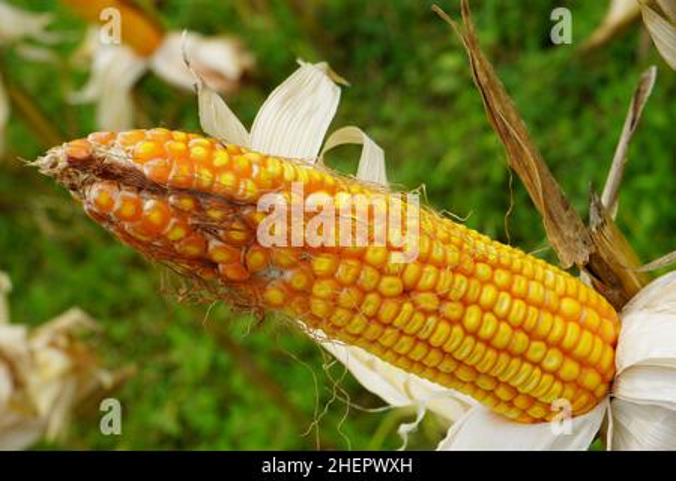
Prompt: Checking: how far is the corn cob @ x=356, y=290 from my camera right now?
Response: Approximately 43.8 centimeters

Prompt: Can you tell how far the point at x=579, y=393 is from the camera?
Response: Approximately 47.9 centimeters

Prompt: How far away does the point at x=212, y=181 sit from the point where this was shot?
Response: Approximately 42.5 centimeters

